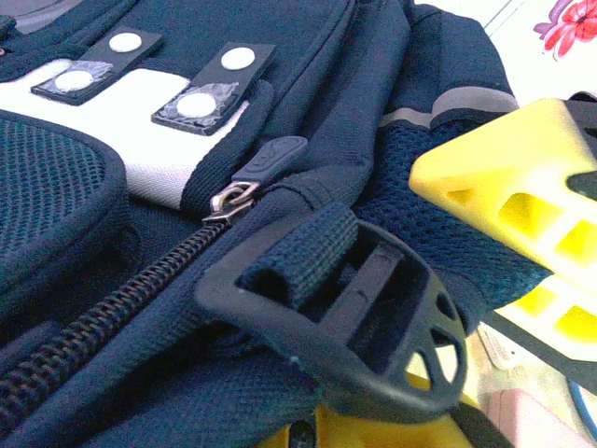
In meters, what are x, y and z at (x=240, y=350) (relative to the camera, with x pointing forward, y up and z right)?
(0.062, -0.022, -0.010)

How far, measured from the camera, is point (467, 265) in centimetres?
8.6

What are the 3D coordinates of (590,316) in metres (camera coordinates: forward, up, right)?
(0.085, -0.022, 0.068)

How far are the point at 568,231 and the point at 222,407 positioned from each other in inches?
3.16

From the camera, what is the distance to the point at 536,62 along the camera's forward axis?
0.599m

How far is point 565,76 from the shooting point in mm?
574

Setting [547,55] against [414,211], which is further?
[547,55]

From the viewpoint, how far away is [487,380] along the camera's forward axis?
35.4cm

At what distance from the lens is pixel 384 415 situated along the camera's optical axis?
52 millimetres

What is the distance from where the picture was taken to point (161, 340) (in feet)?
0.204

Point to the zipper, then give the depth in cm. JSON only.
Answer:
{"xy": [122, 299], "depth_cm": 6.7}

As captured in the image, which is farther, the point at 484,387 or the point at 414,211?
the point at 484,387

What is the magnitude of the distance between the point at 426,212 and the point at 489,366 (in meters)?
0.348

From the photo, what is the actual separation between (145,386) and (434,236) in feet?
0.230

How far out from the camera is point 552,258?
0.079 m

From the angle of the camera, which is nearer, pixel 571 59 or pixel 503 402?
pixel 503 402

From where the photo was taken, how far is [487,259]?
85 millimetres

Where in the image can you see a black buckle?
(346,308)
